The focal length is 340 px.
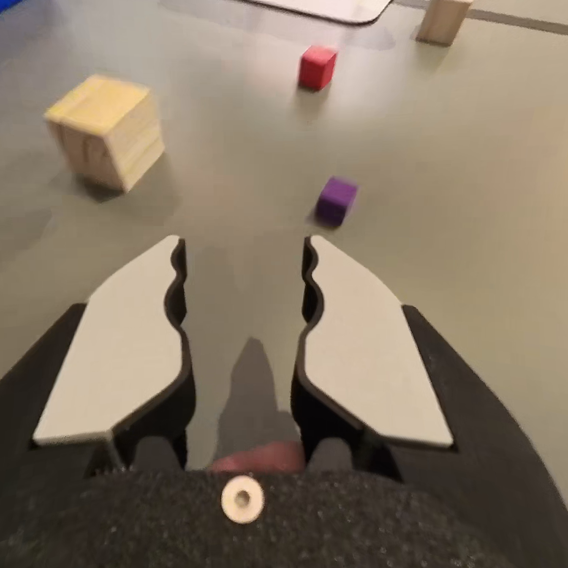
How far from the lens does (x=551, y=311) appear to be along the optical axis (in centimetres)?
21.9

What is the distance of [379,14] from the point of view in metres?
0.396

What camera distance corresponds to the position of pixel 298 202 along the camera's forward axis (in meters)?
0.247

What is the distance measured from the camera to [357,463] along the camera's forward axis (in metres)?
0.070

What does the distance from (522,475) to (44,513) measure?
0.244ft

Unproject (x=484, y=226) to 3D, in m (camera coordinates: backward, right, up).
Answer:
(-0.248, 0.133, 0.041)

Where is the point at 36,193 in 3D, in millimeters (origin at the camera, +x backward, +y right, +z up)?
(-230, -186, 68)

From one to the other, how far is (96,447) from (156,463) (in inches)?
0.47

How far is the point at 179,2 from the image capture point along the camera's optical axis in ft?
1.278

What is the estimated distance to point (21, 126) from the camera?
0.264 m

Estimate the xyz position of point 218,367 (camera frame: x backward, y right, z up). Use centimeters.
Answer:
(-18.4, -3.8, -4.4)

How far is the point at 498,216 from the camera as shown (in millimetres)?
253

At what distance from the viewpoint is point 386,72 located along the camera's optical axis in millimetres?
336

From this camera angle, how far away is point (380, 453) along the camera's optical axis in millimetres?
66
